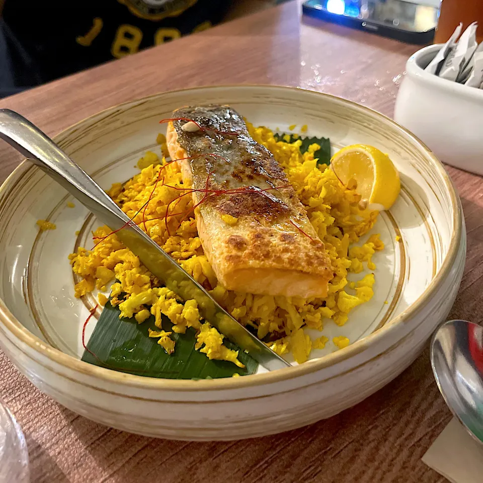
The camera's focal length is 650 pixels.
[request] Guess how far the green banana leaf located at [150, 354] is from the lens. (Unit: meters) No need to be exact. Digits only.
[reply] 0.32
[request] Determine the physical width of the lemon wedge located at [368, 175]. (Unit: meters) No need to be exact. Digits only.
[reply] 0.03
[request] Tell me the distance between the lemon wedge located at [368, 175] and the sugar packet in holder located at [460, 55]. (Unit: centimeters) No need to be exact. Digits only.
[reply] 10
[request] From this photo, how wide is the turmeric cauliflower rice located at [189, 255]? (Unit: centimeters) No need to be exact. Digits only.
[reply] 18
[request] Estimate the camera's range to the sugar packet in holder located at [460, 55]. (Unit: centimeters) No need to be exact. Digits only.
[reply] 41
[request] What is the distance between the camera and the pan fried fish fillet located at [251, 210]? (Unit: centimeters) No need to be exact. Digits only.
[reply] 36
